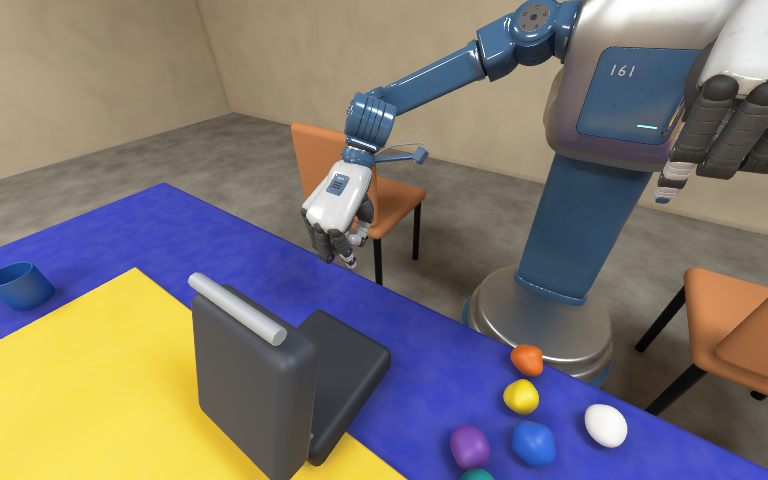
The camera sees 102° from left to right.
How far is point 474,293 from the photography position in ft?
4.79

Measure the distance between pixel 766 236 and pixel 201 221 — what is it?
3.35 m

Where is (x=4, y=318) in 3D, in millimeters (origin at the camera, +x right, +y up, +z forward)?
(-917, -190, 756)

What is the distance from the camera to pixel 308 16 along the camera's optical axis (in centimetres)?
319.5

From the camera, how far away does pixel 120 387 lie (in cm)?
60.4

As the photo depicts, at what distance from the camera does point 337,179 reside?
0.56 meters

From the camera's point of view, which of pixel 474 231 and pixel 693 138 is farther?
pixel 474 231

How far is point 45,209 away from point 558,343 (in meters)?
3.82

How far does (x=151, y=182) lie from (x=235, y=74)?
2194 mm

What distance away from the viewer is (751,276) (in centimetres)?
181.1

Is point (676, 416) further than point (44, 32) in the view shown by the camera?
No

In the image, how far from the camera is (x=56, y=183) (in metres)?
2.99

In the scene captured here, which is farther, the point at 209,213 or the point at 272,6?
the point at 272,6

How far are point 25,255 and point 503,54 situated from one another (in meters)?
1.48

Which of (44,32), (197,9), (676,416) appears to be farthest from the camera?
(197,9)

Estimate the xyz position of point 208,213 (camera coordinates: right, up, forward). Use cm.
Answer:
(-62.2, 9.4, 110.9)

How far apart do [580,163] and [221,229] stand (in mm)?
1186

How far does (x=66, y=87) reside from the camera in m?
3.27

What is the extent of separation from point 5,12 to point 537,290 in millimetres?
4869

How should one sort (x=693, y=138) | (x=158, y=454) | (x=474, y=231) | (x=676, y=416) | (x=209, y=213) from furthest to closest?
(x=474, y=231) → (x=676, y=416) → (x=209, y=213) → (x=158, y=454) → (x=693, y=138)

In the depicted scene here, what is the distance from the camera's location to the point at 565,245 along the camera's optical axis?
1178 mm

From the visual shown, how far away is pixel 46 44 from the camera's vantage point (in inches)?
120.66

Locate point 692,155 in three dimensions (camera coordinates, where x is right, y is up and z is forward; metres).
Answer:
(0.304, 0.083, 0.308)
